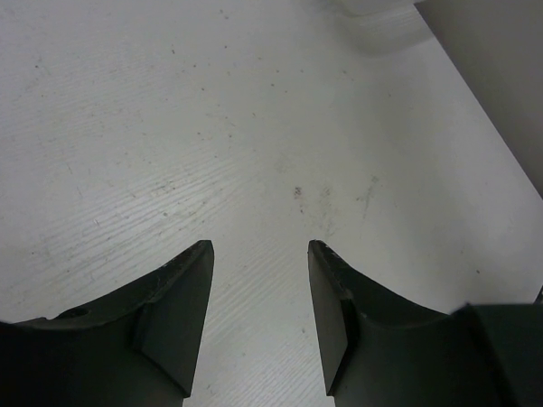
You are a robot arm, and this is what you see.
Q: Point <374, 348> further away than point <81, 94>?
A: No
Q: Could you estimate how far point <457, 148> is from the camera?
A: Along the camera's viewing axis, point <457, 148> is 45.5cm out.
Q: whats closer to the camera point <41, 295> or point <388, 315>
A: For point <41, 295> versus point <388, 315>, closer to the camera is point <388, 315>.
